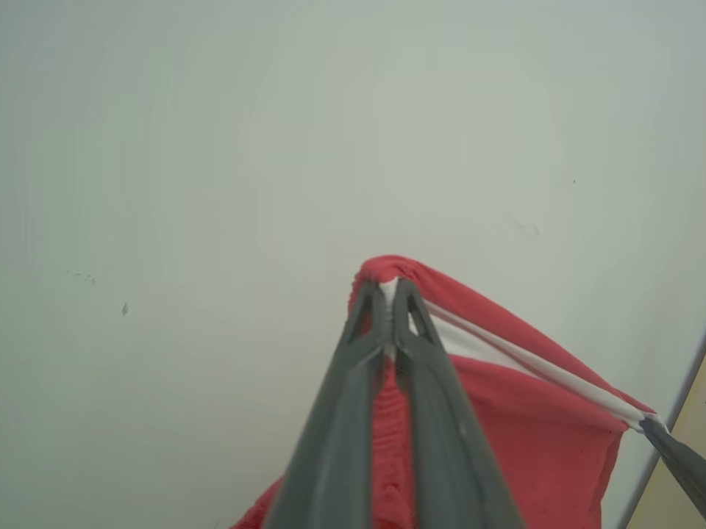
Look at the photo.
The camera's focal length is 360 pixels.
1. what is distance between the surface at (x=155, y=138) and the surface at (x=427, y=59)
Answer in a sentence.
A straight line from the surface at (x=155, y=138) to the surface at (x=427, y=59) would be 324 mm long.
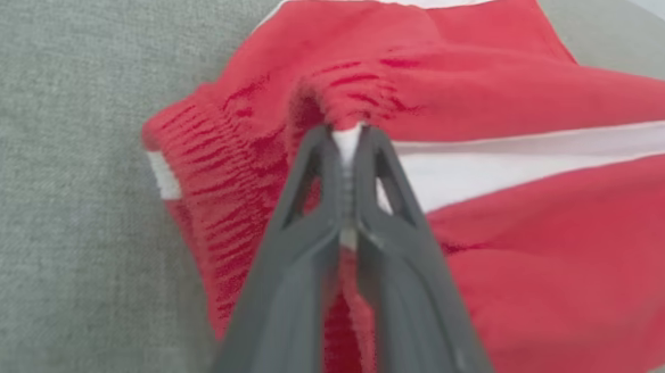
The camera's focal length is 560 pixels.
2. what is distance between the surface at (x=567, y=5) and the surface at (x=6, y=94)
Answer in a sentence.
A straight line from the surface at (x=567, y=5) to the surface at (x=6, y=94) would be 449 mm long.
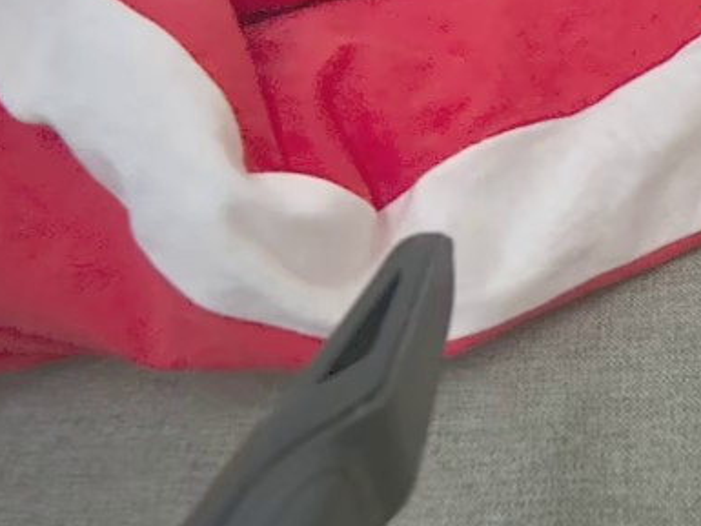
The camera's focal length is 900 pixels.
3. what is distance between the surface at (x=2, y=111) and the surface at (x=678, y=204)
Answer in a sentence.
A straight line from the surface at (x=2, y=111) to the surface at (x=678, y=204) would be 135 mm long.
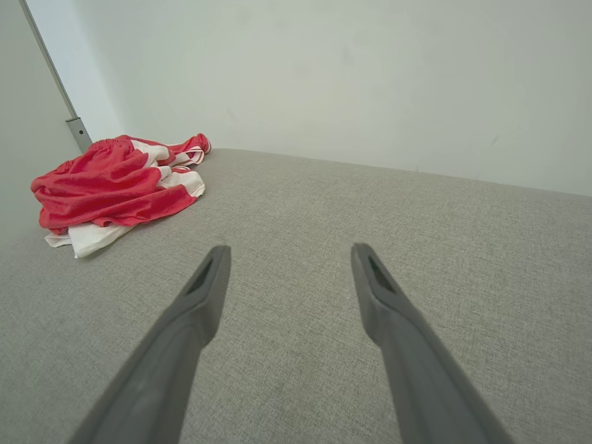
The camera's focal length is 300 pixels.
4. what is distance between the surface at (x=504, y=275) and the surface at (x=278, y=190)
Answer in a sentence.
A straight line from the surface at (x=504, y=275) to the surface at (x=278, y=190) would be 255 mm long.
